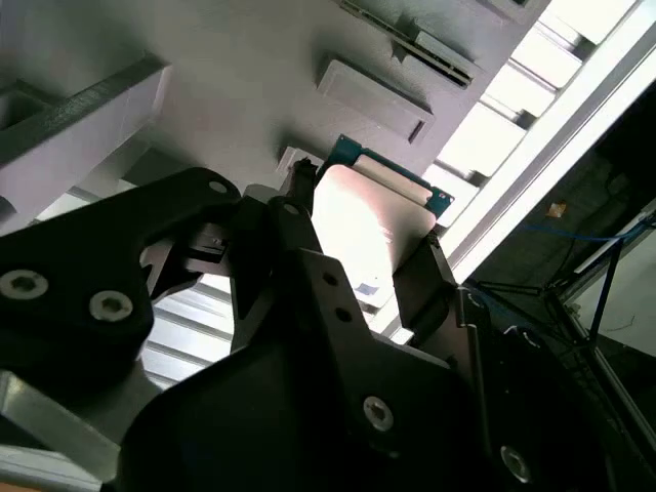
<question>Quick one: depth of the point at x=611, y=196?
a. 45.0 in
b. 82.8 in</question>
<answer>a</answer>
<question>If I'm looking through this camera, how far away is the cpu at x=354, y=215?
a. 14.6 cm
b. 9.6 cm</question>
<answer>a</answer>
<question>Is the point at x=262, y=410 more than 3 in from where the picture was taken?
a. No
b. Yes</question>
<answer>a</answer>
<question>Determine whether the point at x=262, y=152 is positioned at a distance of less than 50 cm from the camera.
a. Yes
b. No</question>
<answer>a</answer>
